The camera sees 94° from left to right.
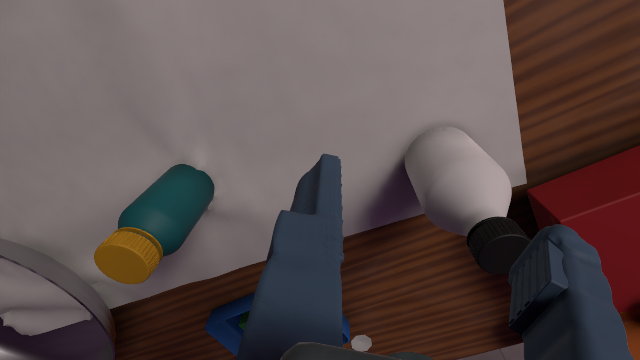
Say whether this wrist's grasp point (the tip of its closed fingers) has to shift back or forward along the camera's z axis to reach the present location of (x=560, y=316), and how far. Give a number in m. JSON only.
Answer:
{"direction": "back", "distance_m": 0.057}

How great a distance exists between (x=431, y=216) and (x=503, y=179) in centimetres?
5.6

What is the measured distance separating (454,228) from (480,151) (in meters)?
0.07

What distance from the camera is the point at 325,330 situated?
0.200 feet

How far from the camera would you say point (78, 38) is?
262mm

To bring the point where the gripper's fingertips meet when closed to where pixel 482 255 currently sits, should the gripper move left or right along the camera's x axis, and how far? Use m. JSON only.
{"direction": "right", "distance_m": 0.089}

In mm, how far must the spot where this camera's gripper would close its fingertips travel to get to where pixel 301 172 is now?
166

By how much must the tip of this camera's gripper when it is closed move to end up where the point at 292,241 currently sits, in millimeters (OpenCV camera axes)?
(-15, 14, -68)

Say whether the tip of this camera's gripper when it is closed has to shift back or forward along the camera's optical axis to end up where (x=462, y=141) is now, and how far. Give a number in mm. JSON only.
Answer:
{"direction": "forward", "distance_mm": 94}

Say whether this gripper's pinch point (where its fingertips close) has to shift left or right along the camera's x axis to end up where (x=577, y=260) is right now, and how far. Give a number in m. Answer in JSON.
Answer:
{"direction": "right", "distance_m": 0.092}

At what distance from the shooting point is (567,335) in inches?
3.39

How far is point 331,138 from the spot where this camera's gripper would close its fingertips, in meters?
0.15

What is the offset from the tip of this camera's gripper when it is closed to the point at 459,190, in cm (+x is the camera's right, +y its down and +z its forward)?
(9.0, 0.5, 5.7)

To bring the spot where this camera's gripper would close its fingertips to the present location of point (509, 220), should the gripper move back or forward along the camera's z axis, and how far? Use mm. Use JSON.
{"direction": "forward", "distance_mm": 31}

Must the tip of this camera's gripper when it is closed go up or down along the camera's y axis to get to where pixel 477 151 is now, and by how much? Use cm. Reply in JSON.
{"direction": "up", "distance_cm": 2.5}

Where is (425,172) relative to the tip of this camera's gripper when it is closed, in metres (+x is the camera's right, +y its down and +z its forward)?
(0.077, -0.009, 0.087)

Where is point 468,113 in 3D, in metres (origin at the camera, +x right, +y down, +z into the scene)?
(0.137, -0.061, 0.275)

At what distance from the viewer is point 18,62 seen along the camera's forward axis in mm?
275

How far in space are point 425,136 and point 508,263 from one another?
13.2 centimetres

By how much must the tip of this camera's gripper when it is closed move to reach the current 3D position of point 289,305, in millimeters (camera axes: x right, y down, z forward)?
(-14, 25, -86)
